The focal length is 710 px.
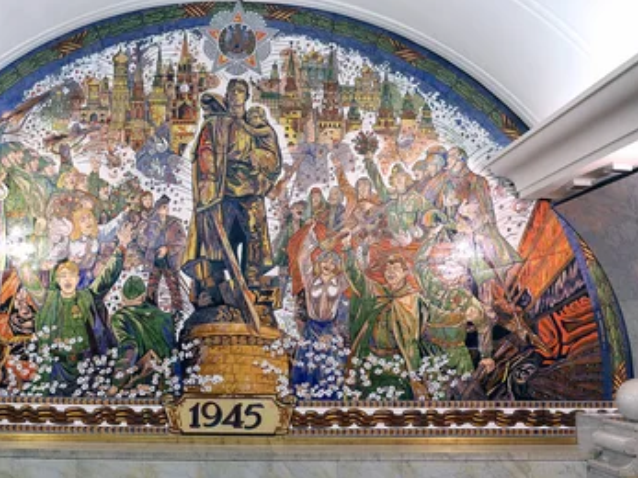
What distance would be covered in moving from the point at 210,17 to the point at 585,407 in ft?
18.6

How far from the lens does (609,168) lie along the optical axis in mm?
6099

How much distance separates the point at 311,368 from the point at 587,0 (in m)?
4.07

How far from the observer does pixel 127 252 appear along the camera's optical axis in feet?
23.1

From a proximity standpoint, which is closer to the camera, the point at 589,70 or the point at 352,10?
the point at 589,70

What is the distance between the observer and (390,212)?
7.44m

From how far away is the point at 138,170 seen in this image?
7.24m

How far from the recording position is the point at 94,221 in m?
7.07

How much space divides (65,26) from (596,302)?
245 inches

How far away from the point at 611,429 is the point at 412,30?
175 inches

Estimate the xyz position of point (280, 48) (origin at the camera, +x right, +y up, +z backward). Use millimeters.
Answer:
(-431, 2054, -7749)

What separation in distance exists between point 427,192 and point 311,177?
4.00ft

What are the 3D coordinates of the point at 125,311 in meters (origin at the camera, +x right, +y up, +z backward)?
(-1.95, -0.73, -6.93)

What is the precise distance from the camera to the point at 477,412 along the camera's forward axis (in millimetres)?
7192

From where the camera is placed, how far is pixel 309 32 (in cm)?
785

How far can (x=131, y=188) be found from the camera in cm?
718

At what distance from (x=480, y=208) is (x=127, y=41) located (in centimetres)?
417

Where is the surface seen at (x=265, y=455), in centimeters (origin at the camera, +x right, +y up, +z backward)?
(-49, -197, -631)

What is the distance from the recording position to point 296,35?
782cm
